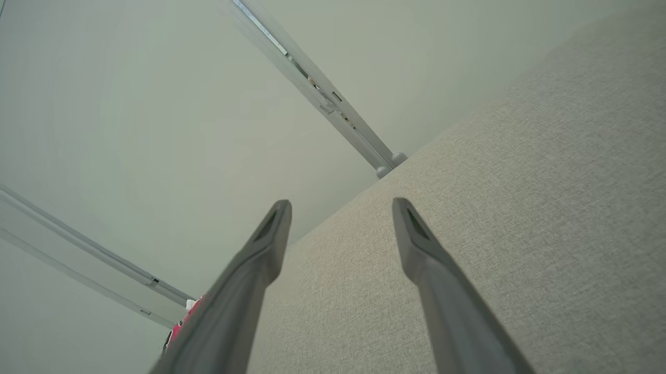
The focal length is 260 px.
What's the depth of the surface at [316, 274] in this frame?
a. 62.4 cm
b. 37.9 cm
b
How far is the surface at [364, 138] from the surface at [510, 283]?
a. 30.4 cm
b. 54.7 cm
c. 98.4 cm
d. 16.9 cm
b
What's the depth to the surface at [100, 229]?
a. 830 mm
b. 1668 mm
a
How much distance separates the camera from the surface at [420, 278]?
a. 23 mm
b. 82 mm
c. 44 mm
b
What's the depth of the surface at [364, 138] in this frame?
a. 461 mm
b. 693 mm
b
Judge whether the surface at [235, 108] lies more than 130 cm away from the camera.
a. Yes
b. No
b
